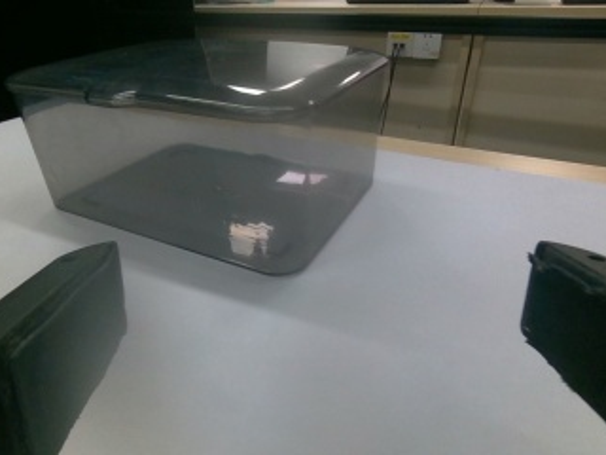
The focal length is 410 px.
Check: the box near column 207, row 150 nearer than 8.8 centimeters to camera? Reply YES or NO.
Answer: NO
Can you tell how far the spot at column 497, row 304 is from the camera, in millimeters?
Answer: 225
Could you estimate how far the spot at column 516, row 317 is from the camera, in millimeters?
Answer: 216
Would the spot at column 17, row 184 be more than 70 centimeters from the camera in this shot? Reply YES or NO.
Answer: NO
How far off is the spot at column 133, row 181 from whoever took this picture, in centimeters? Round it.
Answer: 26
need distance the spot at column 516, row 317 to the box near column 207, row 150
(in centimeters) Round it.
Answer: 18
